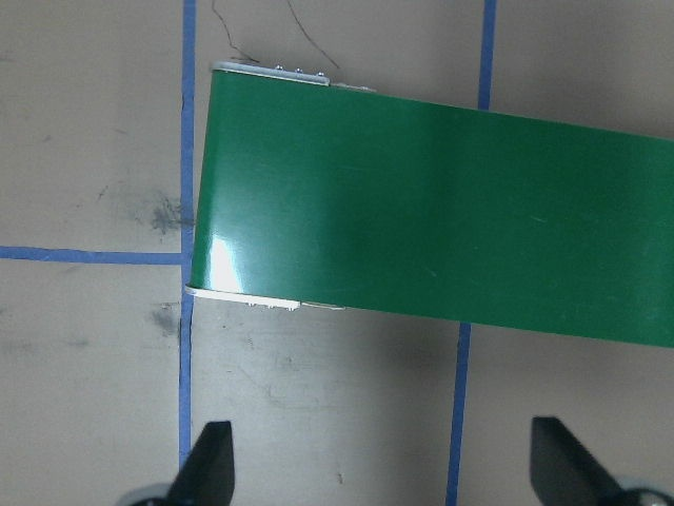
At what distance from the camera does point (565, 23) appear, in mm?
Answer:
399
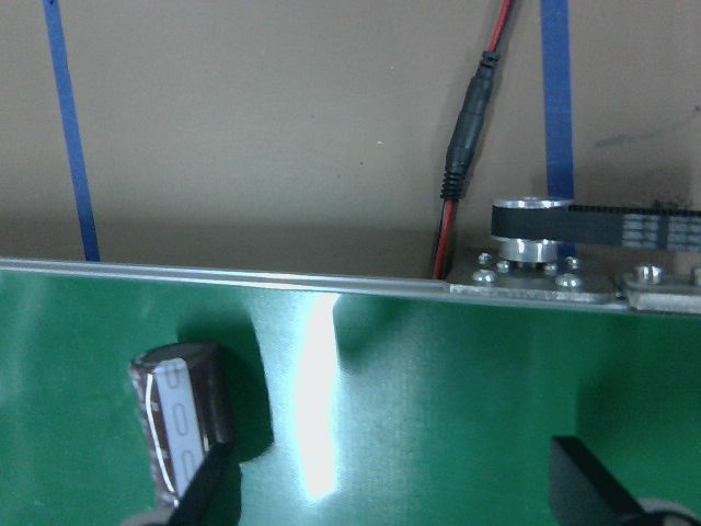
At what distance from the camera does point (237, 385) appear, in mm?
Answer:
186
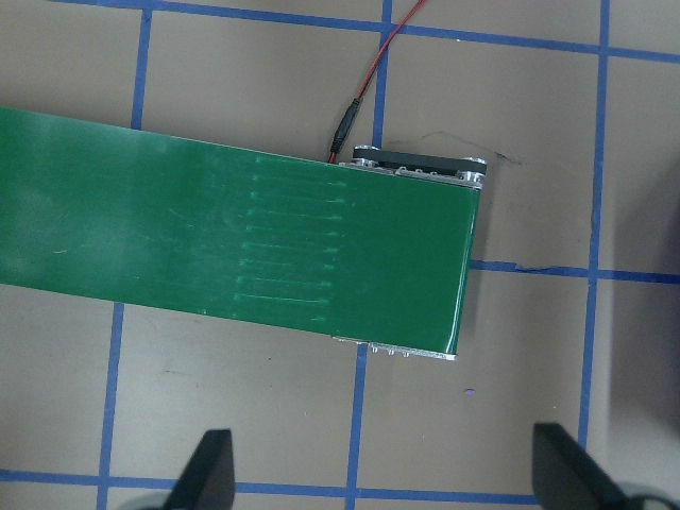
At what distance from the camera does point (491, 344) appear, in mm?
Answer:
508
